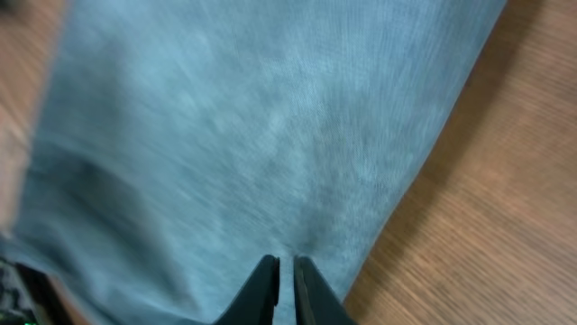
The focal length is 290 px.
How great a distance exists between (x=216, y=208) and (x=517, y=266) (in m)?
0.168

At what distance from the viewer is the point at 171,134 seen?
0.713 feet

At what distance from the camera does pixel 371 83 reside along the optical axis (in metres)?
0.152

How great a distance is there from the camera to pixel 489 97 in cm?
13.9

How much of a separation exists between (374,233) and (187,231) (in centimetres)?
12.8

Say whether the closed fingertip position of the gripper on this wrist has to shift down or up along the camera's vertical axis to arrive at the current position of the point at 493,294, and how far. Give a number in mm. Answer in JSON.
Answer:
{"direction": "down", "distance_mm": 31}

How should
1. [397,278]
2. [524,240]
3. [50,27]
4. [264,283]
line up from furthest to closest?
[50,27], [397,278], [524,240], [264,283]

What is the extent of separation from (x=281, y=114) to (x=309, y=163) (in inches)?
1.34

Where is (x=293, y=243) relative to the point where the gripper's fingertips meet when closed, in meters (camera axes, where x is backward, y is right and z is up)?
(-0.080, 0.005, -0.014)

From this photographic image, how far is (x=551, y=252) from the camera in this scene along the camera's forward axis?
0.132 meters

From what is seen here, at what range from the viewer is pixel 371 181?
15.6cm

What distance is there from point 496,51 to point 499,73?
11 millimetres

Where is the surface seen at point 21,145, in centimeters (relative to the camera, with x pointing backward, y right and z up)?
(-40.2, -36.8, 2.2)

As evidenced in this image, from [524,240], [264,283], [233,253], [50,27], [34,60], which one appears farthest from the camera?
[34,60]

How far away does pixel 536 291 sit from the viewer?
0.443 ft

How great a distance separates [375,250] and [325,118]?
0.082 meters

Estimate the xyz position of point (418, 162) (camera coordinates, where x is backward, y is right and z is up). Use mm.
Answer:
(-153, 70, 0)

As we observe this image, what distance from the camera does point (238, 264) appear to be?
0.621ft

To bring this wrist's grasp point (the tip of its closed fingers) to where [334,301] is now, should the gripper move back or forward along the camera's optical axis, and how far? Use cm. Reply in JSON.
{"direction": "back", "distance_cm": 3.3}

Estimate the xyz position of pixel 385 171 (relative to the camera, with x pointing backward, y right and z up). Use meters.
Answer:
(-0.154, 0.053, -0.005)

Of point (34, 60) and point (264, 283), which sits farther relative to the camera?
point (34, 60)

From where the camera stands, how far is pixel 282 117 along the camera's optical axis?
174mm

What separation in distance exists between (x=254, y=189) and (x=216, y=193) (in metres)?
0.030

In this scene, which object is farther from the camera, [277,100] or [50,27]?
[50,27]

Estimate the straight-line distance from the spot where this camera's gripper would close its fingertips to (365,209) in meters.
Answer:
0.078

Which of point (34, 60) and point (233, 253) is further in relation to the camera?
point (34, 60)

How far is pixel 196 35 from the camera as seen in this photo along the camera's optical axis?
0.683 ft
